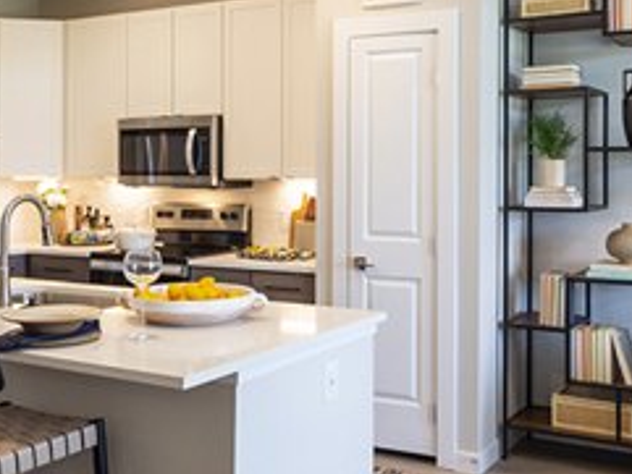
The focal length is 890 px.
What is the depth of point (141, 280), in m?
2.824
